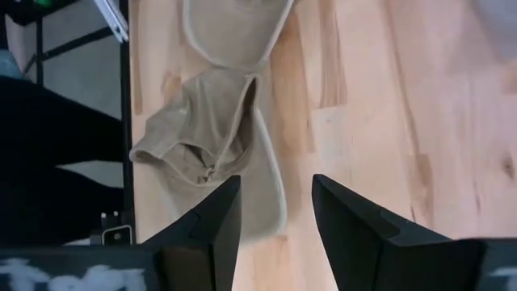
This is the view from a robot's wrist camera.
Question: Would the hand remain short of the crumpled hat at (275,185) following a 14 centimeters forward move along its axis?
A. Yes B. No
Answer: A

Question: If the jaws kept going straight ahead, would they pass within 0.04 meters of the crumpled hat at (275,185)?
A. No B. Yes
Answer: A

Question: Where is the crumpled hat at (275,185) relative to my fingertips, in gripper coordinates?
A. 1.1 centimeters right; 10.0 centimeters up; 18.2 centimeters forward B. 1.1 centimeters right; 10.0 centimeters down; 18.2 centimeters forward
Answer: B

